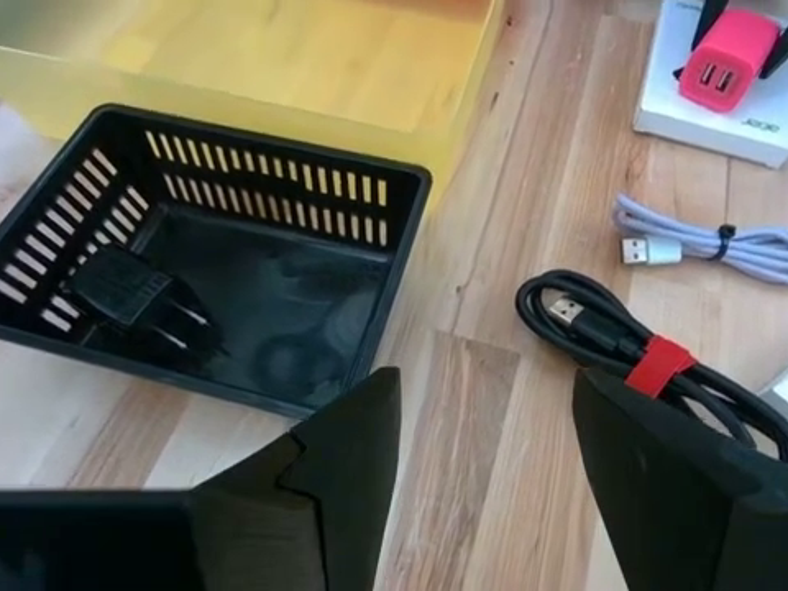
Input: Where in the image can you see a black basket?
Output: (13, 271)
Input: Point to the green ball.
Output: Not in view.
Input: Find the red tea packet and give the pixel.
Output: Not in view.
